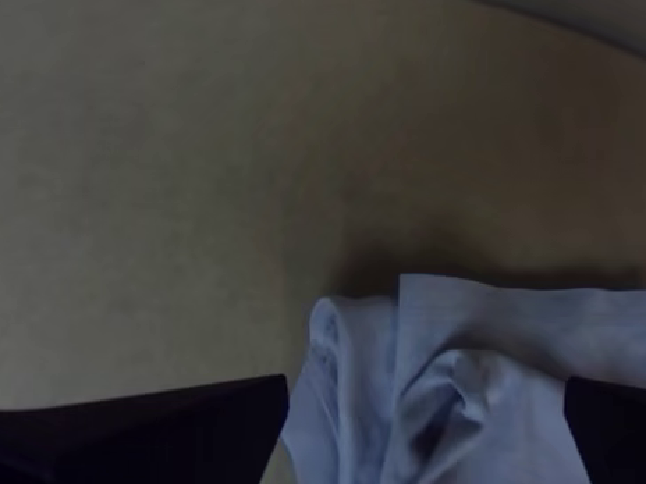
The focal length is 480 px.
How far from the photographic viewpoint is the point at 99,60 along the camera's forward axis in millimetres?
212

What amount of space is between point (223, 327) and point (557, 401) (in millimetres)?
138

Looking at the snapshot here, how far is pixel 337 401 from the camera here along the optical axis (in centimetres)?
16.6

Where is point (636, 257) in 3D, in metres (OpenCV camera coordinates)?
(0.175, 0.008, 0.230)

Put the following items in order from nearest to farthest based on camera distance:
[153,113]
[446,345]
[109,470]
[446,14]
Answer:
[109,470] → [446,345] → [153,113] → [446,14]

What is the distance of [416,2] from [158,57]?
146 millimetres

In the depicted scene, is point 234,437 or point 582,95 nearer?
point 234,437

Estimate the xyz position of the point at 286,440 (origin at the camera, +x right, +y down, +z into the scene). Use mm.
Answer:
(-17, 78, 180)

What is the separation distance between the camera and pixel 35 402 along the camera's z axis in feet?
0.56

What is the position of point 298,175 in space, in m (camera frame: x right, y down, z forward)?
(-0.011, -0.029, 0.212)

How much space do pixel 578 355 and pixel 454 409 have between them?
7.0 cm

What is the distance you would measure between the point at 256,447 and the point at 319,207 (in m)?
0.13

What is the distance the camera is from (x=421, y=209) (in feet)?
0.71

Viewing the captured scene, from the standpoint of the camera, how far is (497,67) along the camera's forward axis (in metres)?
0.25

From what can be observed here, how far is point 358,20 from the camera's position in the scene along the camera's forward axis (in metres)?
0.24

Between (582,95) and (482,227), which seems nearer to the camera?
(482,227)

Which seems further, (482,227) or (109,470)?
(482,227)

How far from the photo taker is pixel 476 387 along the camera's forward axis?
164 mm

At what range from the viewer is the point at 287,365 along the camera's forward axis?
189 millimetres

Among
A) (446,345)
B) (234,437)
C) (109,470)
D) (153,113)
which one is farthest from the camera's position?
(153,113)

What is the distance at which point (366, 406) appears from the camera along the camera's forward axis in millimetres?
167

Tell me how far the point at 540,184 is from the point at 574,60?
103mm

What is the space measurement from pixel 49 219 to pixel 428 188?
175 millimetres
